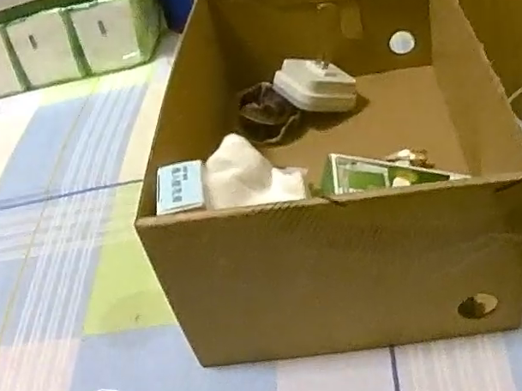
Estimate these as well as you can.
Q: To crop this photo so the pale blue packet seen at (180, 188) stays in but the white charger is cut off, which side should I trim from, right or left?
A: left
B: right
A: B
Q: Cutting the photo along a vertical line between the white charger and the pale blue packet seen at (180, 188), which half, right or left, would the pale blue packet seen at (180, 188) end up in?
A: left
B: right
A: A
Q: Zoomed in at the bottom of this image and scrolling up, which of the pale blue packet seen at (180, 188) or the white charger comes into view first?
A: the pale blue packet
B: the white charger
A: A
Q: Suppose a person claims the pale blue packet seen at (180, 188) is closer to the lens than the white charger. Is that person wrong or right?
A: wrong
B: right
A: B
